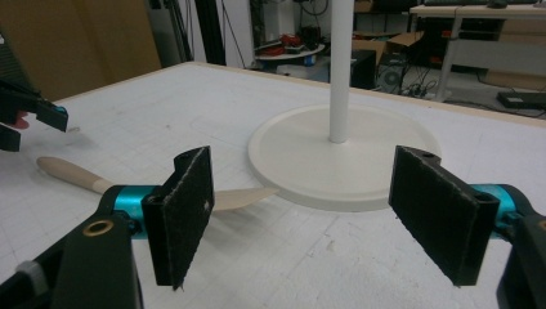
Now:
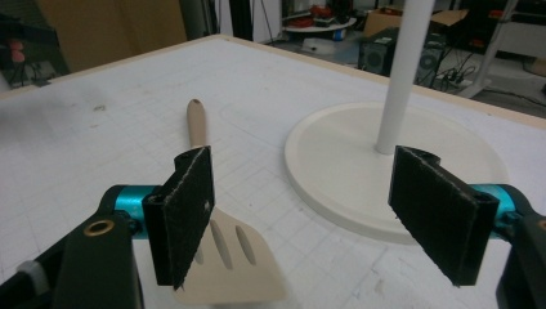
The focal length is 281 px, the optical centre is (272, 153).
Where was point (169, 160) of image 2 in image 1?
[143, 166]
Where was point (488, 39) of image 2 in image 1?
[443, 55]
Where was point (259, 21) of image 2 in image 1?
[232, 51]
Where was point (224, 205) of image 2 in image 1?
hidden
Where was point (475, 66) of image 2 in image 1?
[436, 80]
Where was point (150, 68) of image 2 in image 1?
[123, 93]
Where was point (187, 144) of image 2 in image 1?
[159, 152]
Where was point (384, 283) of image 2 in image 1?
[335, 243]
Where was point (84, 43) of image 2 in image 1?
[59, 80]
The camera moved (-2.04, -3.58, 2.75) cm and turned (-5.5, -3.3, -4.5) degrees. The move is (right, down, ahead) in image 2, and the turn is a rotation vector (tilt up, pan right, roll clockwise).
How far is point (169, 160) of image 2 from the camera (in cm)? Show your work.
Same point in image 1: (143, 166)
Lens distortion: small
Corrected for the turn = (143, 166) rotated by (5.5, 3.3, 4.5) degrees = (162, 130)
Parallax in y = 130 - 160 = -30 px
Pixels from centre = 130 - 153 = -23 px
Depth = (focal length × move down - pixels from centre × move ahead) / parallax = (281 × (-3.58) - (-23) × 2.75) / (-30) = (-1005.98 - (-63.25)) / (-30) = -942.73 / (-30) = 31.4 cm
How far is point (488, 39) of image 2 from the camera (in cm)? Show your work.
Same point in image 1: (443, 55)
Lens distortion: small
Corrected for the turn = (443, 55) rotated by (5.5, 3.3, 4.5) degrees = (482, 35)
Parallax in x = 482 - 488 = -6 px, too small to triangulate
Estimated depth ≈ 226.6 cm
